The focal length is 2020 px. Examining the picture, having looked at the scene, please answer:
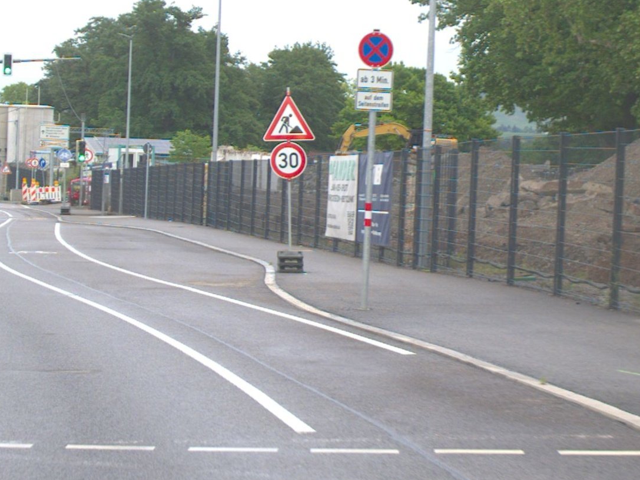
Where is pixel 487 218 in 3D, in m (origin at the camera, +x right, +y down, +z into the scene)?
(2.55, -0.32, 30.94)

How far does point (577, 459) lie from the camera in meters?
11.3

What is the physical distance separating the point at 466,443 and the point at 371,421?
107cm

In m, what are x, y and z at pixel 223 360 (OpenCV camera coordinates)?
(-0.81, 1.01, 17.01)

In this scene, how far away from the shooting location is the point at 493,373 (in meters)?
15.9

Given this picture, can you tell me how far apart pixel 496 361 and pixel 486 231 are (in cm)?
1448

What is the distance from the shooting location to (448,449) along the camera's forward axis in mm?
11477

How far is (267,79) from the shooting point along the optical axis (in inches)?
1290

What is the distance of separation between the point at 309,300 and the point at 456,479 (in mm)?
14439

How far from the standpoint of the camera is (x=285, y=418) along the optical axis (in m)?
12.9

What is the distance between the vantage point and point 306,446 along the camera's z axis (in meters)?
11.6

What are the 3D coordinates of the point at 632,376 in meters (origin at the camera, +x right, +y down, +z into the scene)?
(2.38, 1.04, 15.48)

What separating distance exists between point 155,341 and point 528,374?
4.67 m

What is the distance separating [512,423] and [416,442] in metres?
0.97

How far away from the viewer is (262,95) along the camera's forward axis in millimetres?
33012

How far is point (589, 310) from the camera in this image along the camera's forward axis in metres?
23.1

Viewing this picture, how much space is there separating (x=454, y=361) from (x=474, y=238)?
15517mm

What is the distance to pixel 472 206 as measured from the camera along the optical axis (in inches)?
1263
